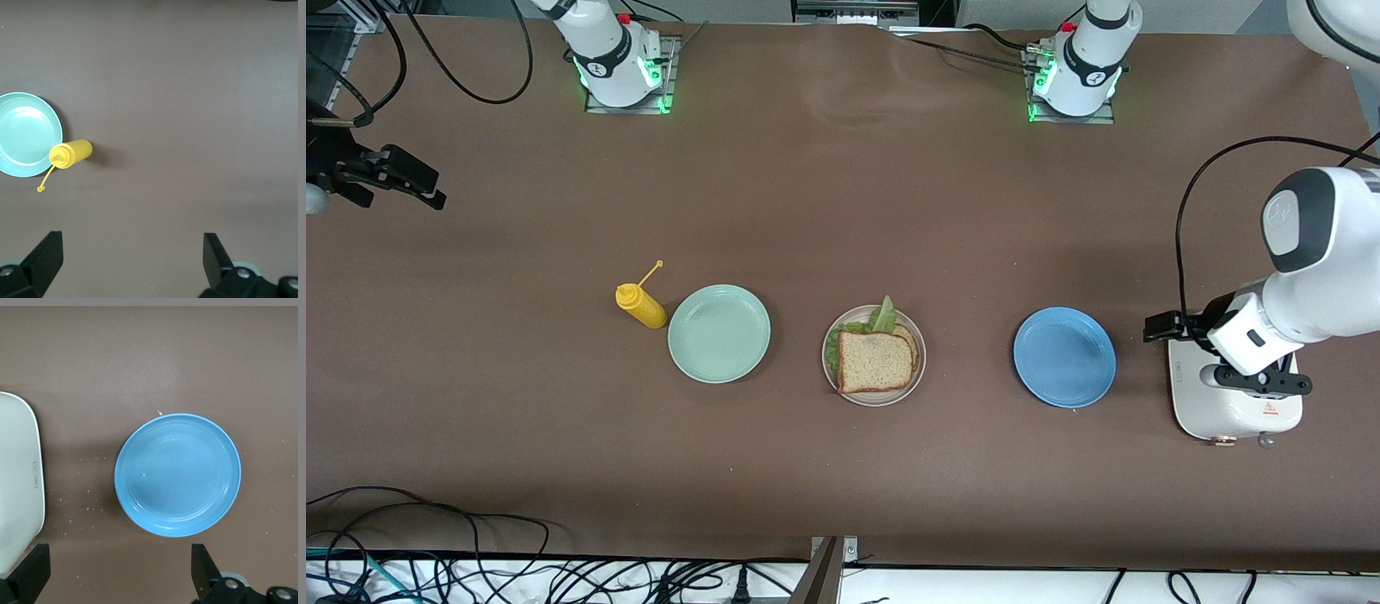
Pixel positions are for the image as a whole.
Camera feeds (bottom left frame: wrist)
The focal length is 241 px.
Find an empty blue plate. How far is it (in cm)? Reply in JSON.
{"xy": [178, 473], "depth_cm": 39.2}
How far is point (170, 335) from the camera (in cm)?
35.7
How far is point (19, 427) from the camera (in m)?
0.296
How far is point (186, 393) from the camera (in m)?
0.375
